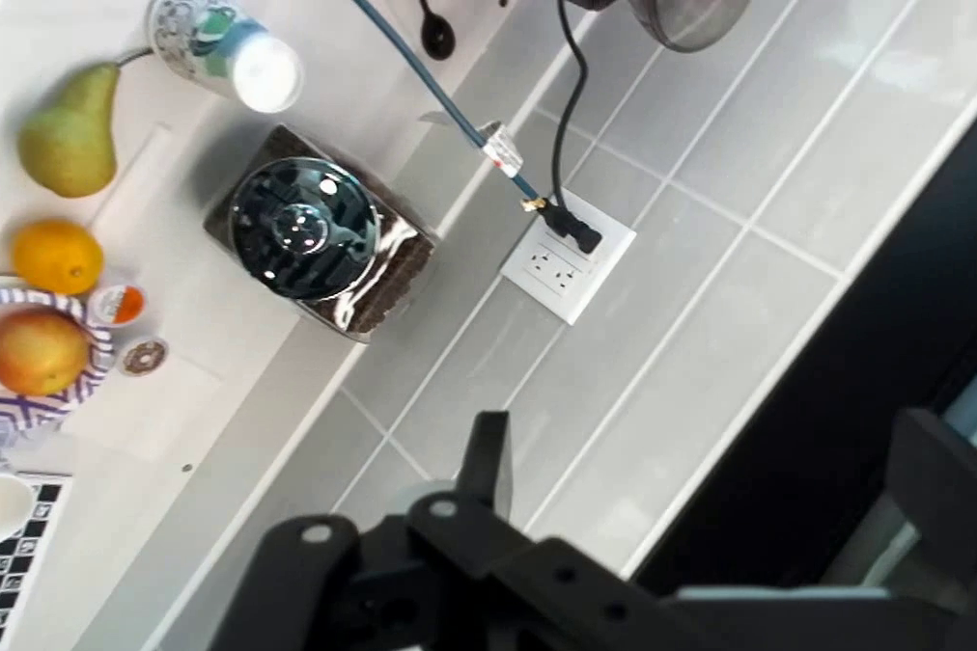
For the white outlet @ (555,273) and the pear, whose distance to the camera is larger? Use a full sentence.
As for the white outlet @ (555,273) and the pear, the farther away is the white outlet.
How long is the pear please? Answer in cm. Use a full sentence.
The estimated length of the pear is 9.8 centimeters.
